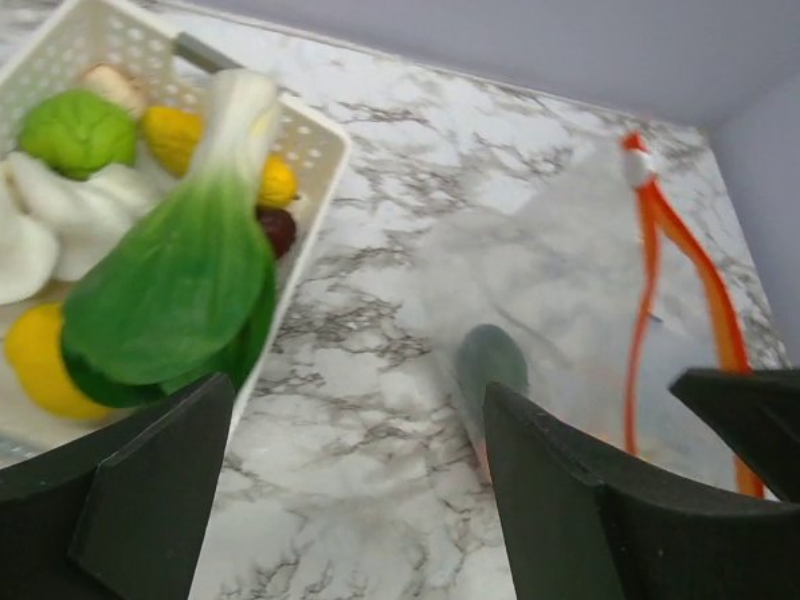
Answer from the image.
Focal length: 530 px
**Hey, is the white perforated plastic basket at pixel [90, 32] within 200 millimeters of your fingertips right now?**
Nope

**What direction, left or right, puts the gripper in line with the yellow ribbed toy vegetable at pixel [32, 341]? Tell me briefly.**
Left!

**Robot, how far forward along the gripper's axis is the yellow ribbed toy vegetable at pixel [32, 341] from your fingertips, in mm? Tell me briefly.**
99 millimeters along the approach axis.

